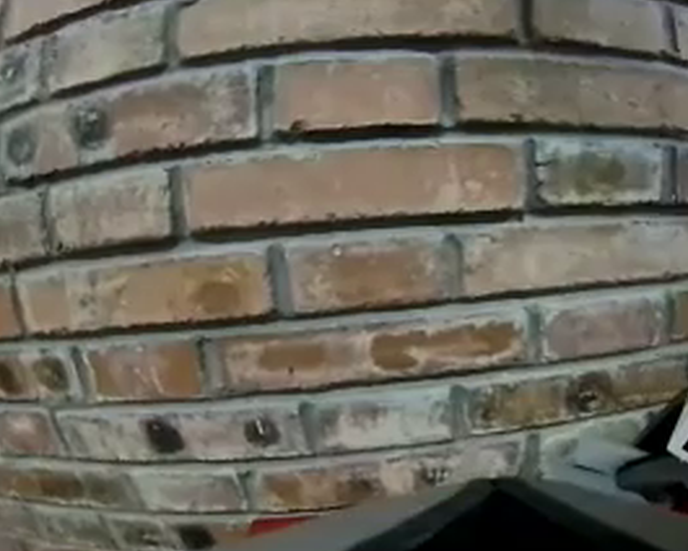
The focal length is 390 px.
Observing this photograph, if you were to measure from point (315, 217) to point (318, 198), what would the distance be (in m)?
0.012

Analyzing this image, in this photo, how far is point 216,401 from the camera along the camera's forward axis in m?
0.309

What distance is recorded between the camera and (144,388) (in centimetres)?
31.5

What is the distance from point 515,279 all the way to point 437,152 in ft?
0.344

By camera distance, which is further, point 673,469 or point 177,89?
point 177,89

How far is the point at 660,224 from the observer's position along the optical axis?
0.232 meters

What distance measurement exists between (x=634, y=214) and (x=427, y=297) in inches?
6.72

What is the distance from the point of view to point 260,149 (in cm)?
26.6

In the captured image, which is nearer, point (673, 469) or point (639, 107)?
point (673, 469)

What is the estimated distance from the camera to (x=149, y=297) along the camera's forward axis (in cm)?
29.8

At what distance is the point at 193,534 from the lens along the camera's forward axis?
34.7cm

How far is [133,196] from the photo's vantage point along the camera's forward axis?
0.934 ft

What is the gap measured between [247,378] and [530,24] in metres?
0.324

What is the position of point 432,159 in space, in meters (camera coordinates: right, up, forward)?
(0.055, 0.077, 0.251)

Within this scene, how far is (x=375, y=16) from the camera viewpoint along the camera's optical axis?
23.8cm

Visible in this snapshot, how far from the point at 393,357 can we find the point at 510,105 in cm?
19.6

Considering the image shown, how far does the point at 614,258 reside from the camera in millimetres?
244

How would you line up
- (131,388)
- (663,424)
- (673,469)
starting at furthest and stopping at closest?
(131,388)
(663,424)
(673,469)

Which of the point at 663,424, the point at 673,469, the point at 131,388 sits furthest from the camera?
the point at 131,388

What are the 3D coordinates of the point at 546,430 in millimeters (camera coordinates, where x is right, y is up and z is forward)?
(161, -131, 279)

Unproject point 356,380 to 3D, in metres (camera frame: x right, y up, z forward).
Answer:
(0.008, -0.077, 0.290)

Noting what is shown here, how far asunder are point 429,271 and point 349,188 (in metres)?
0.078

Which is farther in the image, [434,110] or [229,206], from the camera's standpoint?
[229,206]
